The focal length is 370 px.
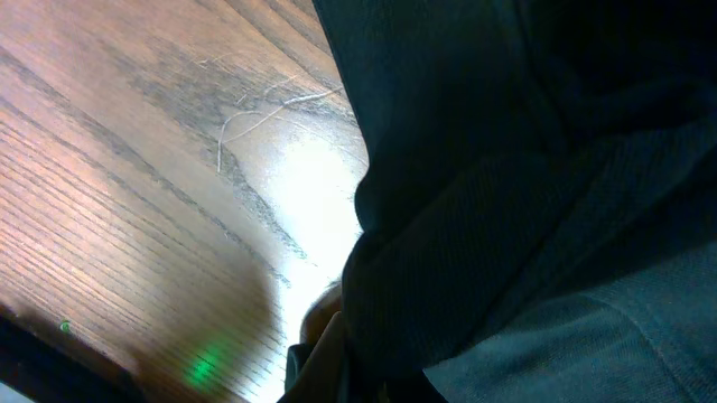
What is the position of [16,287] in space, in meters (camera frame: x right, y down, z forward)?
(-0.188, 0.046, 0.196)

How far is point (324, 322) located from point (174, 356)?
0.291 feet

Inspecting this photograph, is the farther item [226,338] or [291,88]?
[226,338]

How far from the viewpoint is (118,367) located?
0.202 metres

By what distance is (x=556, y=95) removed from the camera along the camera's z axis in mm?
134

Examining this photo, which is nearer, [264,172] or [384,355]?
[384,355]

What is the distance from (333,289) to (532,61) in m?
0.124

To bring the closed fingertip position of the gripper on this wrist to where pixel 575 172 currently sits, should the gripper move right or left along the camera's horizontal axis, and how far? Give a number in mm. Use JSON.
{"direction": "right", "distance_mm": 80}

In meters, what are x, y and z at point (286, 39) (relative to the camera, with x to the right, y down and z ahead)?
(-0.029, -0.062, 0.138)

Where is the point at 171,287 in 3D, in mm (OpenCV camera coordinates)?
(-95, 42, 180)

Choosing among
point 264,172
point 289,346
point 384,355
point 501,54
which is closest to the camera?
point 384,355

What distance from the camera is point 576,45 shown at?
0.417ft

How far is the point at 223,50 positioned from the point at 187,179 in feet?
0.190

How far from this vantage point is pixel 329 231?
0.521 ft

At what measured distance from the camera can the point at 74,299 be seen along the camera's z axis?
0.192 m

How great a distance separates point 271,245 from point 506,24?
0.425ft

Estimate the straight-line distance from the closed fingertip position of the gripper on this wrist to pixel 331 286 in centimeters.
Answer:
7.3

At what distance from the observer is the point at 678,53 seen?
121 millimetres

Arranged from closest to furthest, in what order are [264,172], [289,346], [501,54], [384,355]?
1. [384,355]
2. [501,54]
3. [264,172]
4. [289,346]

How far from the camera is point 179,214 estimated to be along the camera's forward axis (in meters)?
0.167

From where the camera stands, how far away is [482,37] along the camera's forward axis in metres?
0.131

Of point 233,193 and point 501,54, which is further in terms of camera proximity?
point 233,193

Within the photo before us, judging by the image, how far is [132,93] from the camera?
0.504 ft

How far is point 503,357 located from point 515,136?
98mm

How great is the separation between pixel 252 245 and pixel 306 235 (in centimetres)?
2.7

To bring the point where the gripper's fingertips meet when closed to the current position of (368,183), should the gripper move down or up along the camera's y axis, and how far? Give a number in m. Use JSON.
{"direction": "up", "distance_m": 0.041}

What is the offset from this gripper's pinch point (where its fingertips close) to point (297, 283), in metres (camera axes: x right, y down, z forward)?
(-0.029, 0.004, 0.074)
